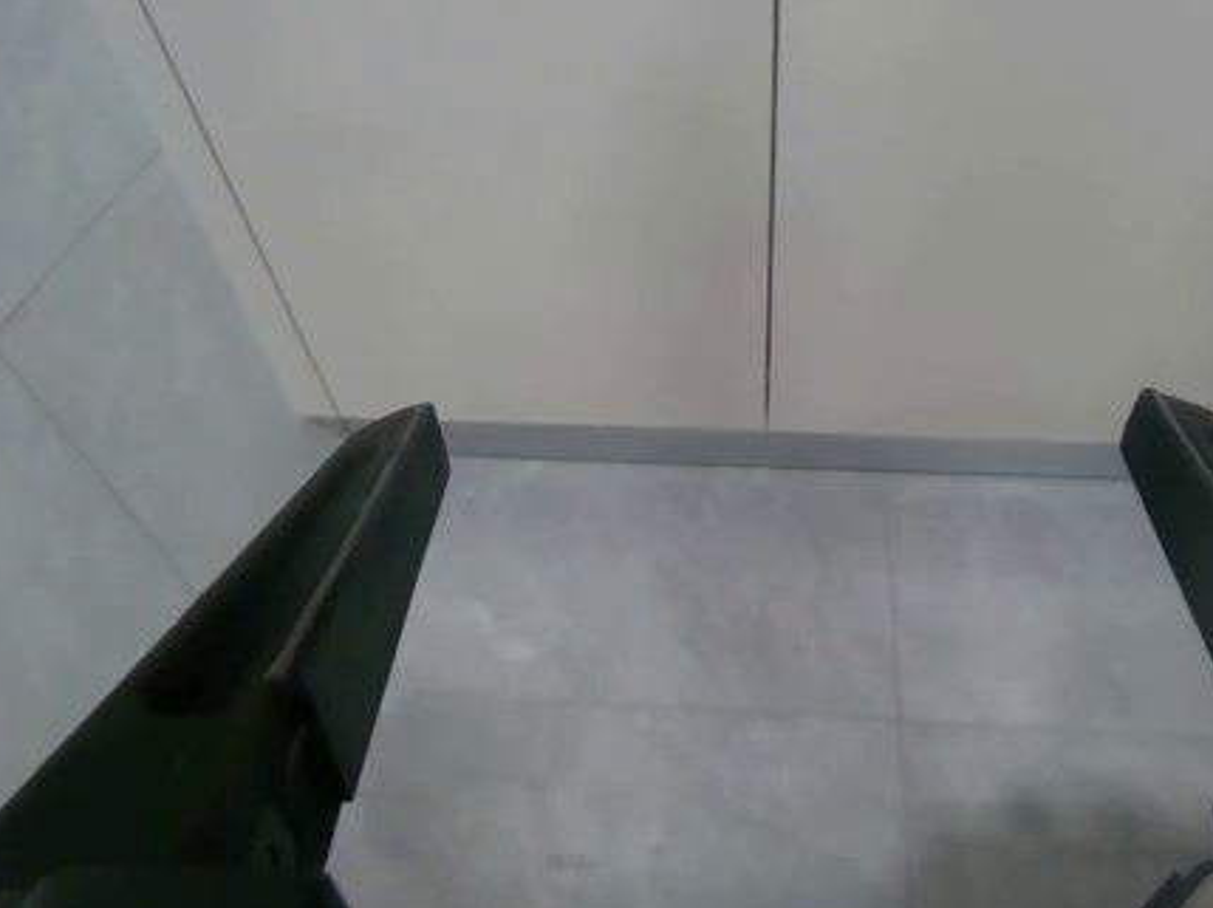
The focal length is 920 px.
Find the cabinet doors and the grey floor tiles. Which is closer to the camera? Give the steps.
Cabinet doors: pixel (499, 179), depth ≈ 67.9 cm
Grey floor tiles: pixel (753, 654), depth ≈ 86.3 cm
Depths: 67.9 < 86.3
Closer to the camera: cabinet doors
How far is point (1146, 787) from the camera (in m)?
0.779
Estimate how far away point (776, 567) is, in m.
0.924
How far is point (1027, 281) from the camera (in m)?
0.730
